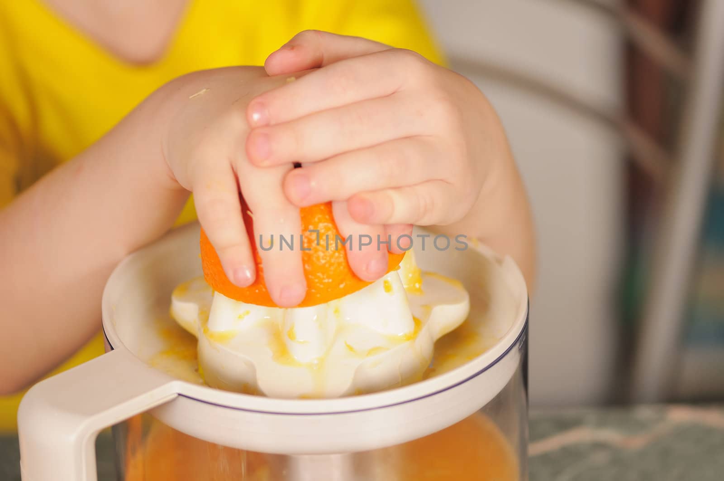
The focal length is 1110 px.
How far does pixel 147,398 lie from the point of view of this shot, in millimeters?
378 millimeters
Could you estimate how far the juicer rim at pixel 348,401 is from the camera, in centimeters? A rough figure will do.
37 centimeters
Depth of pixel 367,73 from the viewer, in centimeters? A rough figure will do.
43 centimeters
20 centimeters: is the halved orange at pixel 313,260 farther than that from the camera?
yes
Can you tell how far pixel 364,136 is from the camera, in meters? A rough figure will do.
0.42 meters
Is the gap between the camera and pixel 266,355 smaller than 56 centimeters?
yes
